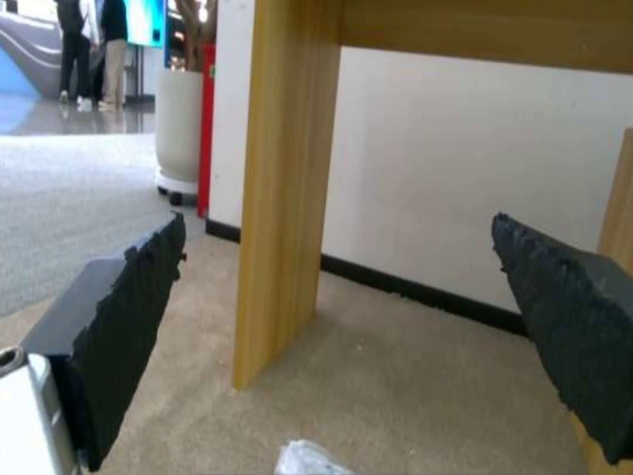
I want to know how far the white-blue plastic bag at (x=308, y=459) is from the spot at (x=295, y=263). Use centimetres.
38.8 centimetres

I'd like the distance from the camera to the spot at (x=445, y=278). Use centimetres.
113.5 centimetres

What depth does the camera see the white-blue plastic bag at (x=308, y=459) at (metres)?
0.520 metres

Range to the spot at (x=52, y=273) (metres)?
1.012 metres

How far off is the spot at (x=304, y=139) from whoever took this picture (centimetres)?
79.4 centimetres

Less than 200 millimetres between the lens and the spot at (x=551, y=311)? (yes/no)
Yes

